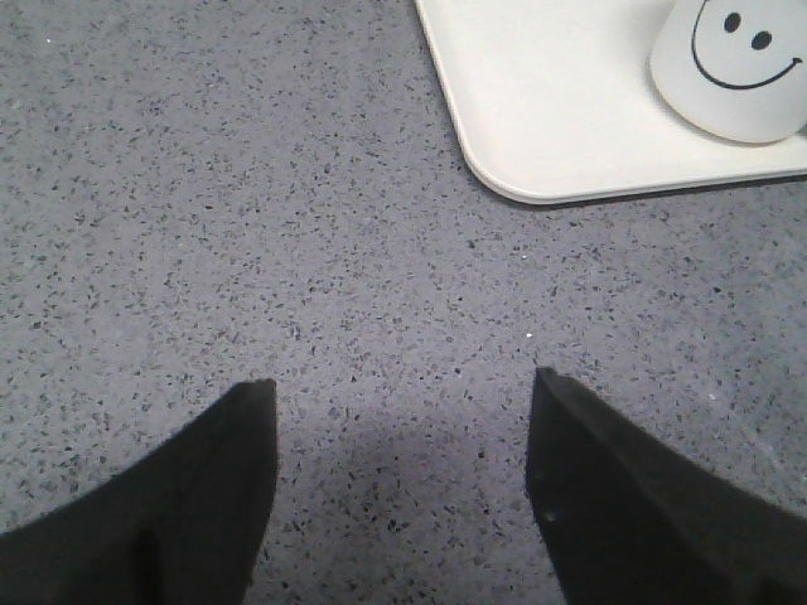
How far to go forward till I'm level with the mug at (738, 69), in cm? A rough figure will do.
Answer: 20 cm
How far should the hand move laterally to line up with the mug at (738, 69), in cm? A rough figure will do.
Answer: right: 15 cm
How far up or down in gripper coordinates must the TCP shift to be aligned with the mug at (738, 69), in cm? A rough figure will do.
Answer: up: 6 cm
